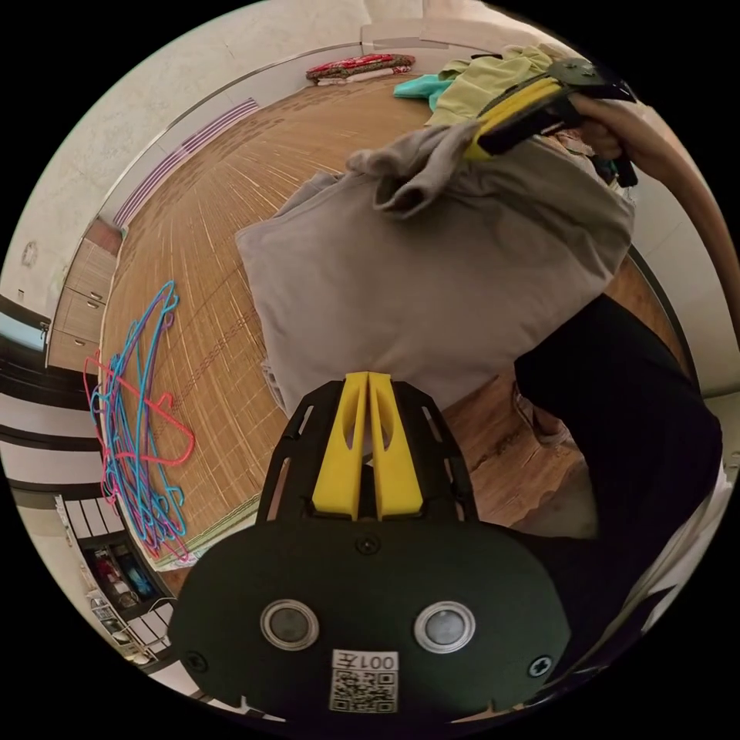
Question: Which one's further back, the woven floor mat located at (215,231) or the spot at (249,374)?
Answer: The woven floor mat located at (215,231) lies farther out.

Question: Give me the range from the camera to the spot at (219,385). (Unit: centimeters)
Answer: Somewhere near 22 centimetres.

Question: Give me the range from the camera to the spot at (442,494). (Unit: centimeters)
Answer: Close to 6 centimetres.

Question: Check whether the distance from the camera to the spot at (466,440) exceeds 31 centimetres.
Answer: yes

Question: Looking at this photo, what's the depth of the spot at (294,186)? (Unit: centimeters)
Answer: That's 27 centimetres.

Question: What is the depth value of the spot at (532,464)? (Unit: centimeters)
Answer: Depth: 62 centimetres.

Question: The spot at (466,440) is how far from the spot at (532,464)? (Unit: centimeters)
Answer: Roughly 28 centimetres.

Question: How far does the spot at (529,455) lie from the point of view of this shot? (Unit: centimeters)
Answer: Somewhere near 63 centimetres.

